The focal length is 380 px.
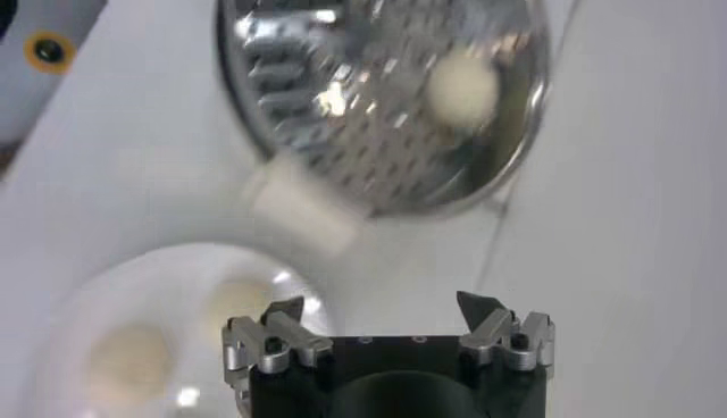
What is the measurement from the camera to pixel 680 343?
63.5 centimetres

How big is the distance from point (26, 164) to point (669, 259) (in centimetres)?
89.1

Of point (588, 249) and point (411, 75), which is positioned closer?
point (411, 75)

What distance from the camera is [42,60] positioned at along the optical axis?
769 mm

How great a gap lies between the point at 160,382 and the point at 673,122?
32.72 inches

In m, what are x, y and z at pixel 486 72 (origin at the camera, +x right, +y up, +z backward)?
(0.114, 0.136, -0.354)

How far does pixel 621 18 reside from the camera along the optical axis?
0.62m

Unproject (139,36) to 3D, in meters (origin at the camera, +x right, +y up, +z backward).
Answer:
(-0.245, 0.193, -0.400)

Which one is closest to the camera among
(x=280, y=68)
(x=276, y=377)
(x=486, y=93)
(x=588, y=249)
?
(x=276, y=377)

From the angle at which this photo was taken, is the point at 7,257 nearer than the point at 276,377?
No

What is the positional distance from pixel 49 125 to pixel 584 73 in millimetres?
744

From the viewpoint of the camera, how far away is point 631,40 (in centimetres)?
58.9

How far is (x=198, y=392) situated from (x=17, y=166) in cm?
29.7

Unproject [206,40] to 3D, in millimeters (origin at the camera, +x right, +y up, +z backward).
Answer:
(-185, 202, -428)

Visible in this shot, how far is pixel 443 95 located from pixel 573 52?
1.475 feet

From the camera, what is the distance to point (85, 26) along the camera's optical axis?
79.8 centimetres

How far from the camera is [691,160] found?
2.016ft

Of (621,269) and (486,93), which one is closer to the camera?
(486,93)

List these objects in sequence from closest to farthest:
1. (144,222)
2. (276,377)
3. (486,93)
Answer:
1. (276,377)
2. (486,93)
3. (144,222)

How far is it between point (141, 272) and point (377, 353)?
33.1 cm

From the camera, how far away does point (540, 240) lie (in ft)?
1.97

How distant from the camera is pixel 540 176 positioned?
0.61 m

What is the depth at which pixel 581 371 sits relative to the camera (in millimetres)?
602
